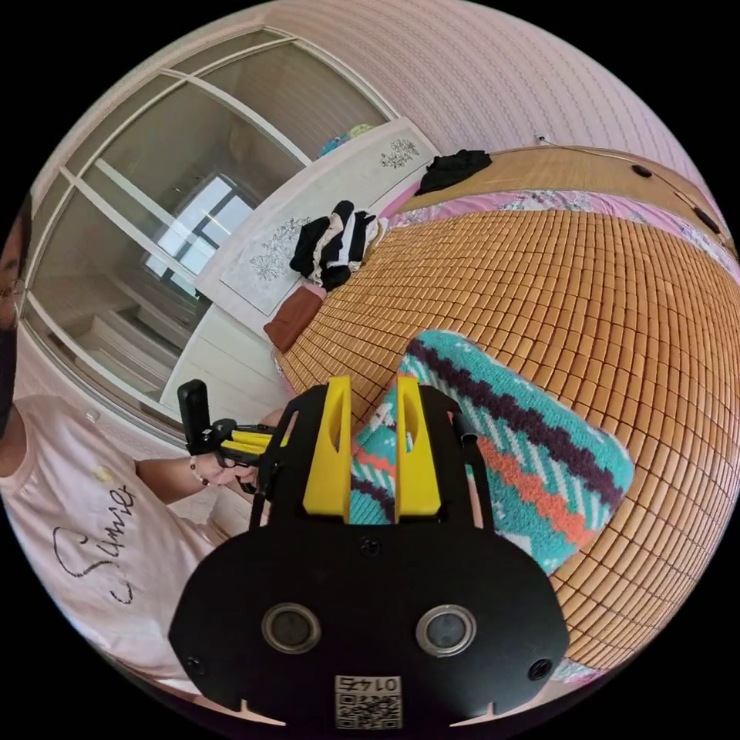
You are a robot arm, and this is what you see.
lens-to-surface at (498, 226) distance: 52.4 cm
lens-to-surface at (506, 350) distance: 35.4 cm
viewer distance to the surface at (515, 259): 43.3 cm
the surface at (287, 222) depth (from camera): 99.9 cm
